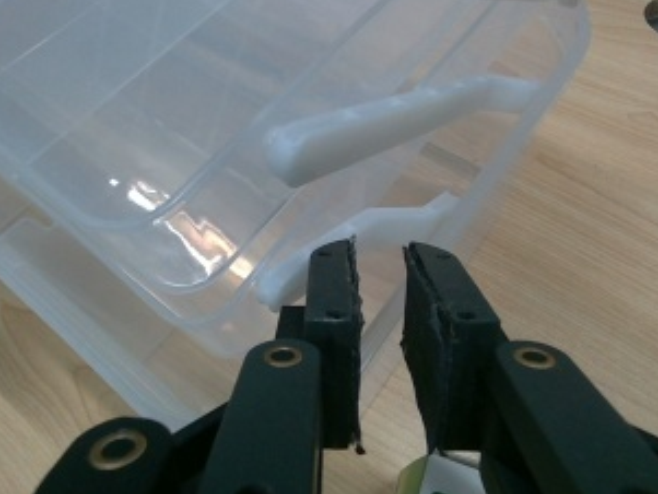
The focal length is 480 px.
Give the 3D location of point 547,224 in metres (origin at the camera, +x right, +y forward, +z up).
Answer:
(0.109, 0.234, 0.011)

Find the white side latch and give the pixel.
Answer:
(390,121)

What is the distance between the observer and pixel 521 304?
0.214 metres

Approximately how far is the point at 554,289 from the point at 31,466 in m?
0.238

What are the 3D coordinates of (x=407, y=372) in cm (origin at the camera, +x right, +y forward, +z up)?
(3.4, 20.4, -5.4)

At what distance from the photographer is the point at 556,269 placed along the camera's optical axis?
221 mm

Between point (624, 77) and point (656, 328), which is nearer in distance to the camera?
point (656, 328)

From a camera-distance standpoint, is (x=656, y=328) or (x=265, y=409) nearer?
(x=265, y=409)

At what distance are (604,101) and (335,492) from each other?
0.255 metres

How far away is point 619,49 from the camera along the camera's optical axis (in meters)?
0.293

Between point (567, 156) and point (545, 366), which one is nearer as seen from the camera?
point (545, 366)

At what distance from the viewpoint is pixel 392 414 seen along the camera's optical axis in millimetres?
194

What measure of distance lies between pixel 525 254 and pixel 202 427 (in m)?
0.198

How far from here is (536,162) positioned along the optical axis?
0.254m

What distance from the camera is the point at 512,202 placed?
24.2 centimetres

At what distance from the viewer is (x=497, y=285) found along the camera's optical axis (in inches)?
8.66

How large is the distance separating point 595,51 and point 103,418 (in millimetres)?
338

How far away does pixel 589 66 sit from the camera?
0.286 m
